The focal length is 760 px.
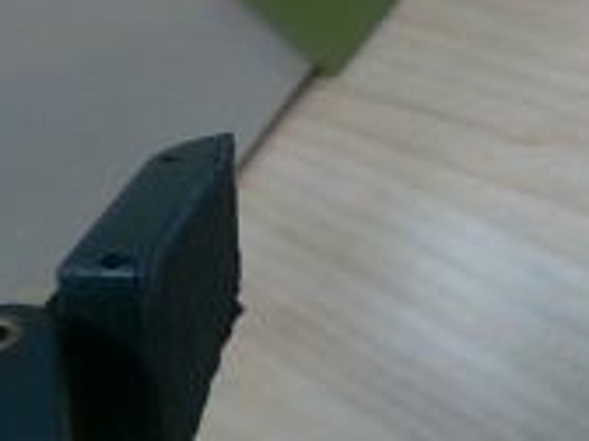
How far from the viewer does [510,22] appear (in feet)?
0.734

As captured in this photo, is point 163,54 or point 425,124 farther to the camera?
point 425,124

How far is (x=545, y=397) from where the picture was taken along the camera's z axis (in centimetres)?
15.9

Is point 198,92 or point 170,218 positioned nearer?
point 170,218

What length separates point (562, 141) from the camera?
0.194m

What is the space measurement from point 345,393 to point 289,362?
0.015 metres

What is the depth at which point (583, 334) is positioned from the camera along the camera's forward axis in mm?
164

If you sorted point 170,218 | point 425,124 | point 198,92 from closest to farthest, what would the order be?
1. point 170,218
2. point 198,92
3. point 425,124

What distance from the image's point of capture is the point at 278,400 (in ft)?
0.568

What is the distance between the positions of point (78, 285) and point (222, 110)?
0.423 feet

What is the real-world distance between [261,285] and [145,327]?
12.0cm

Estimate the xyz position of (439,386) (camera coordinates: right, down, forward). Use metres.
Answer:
(0.032, 0.036, 0.165)

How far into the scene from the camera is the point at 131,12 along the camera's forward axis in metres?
0.158

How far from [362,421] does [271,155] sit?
8.1cm

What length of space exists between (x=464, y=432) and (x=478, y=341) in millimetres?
21

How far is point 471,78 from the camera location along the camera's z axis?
0.702 ft

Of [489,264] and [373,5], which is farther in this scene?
[373,5]

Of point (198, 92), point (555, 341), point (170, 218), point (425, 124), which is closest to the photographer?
point (170, 218)

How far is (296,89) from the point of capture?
0.720ft

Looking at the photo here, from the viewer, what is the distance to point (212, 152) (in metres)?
0.096

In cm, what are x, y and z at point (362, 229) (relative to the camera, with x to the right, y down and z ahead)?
(1.8, 0.2, 19.4)

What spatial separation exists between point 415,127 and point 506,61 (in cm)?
3.6

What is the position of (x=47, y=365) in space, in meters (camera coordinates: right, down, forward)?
(-0.020, 0.012, 0.066)
